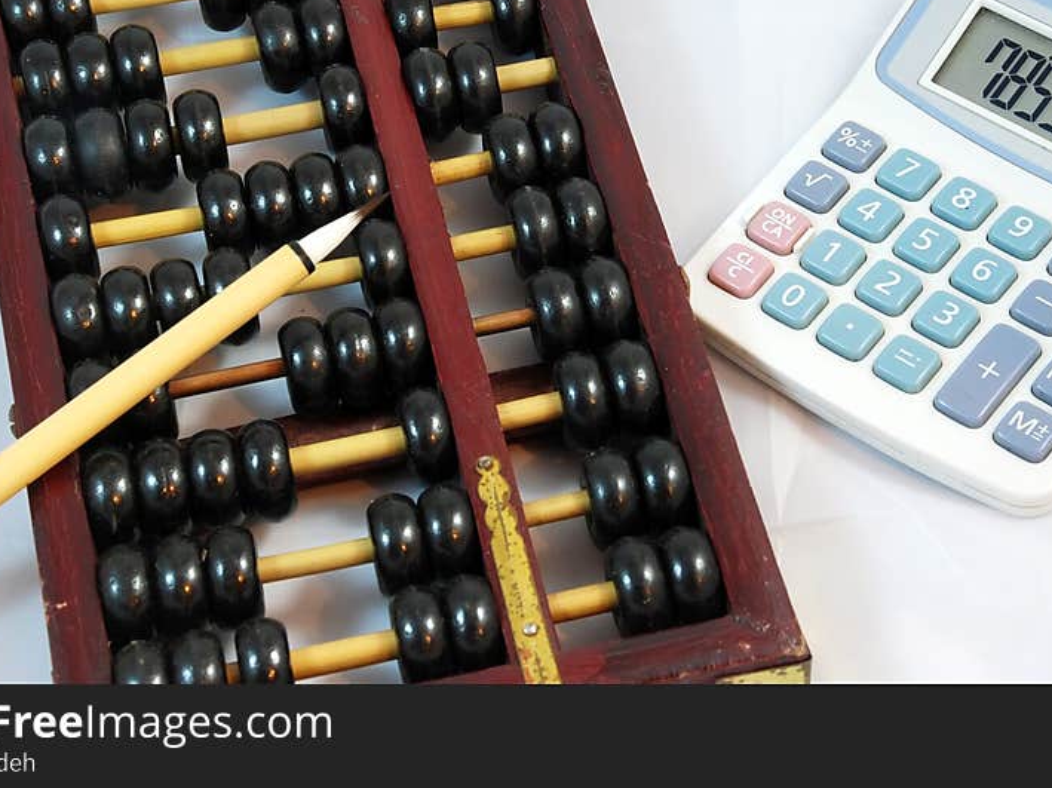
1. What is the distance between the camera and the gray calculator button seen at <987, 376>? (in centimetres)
That's 56.9 centimetres.
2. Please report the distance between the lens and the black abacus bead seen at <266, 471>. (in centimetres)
Around 54.7 centimetres.
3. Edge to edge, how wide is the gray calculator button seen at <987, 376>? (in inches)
0.4 inches, roughly.
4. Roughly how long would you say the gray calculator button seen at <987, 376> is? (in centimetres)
Somewhere around 2.0 centimetres.
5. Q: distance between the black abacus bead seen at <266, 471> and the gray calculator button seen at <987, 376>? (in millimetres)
It comes to 135 millimetres.
